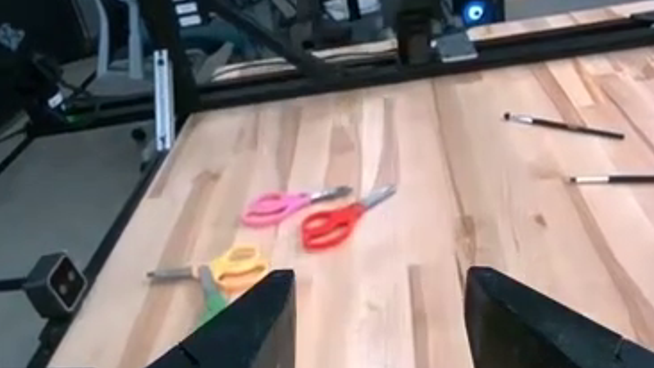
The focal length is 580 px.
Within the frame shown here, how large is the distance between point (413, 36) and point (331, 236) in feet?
1.295

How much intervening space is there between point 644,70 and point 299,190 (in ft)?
1.573

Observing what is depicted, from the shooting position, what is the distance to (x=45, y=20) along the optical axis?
3.672 meters

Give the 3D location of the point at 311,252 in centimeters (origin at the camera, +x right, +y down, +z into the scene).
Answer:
(-1.5, 6.7, 56.8)

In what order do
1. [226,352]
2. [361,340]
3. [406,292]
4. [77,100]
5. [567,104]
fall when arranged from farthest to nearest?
[77,100]
[567,104]
[406,292]
[361,340]
[226,352]

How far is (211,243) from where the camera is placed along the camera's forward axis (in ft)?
2.004

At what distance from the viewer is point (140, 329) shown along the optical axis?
0.521 m

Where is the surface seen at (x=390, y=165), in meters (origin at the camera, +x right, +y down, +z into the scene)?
(0.073, -0.021, 0.677)

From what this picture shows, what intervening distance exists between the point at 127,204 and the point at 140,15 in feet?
0.969

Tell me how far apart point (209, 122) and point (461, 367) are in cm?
57.7

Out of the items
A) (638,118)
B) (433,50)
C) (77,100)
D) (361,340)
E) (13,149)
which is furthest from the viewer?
(13,149)

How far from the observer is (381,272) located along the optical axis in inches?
20.72

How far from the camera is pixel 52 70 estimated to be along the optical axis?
3.068ft

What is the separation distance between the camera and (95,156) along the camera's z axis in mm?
2855

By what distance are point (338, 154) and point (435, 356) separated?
0.337 metres

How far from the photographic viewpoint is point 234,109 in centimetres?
89.8

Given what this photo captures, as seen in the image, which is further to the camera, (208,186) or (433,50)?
(433,50)

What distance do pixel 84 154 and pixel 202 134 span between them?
90.20 inches

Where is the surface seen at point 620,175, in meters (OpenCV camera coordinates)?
(0.293, -0.008, 0.575)

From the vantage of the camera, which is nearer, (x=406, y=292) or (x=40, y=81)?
(x=406, y=292)

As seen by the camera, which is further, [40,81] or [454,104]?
[40,81]

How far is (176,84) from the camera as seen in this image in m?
0.883

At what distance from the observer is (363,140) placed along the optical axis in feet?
2.425
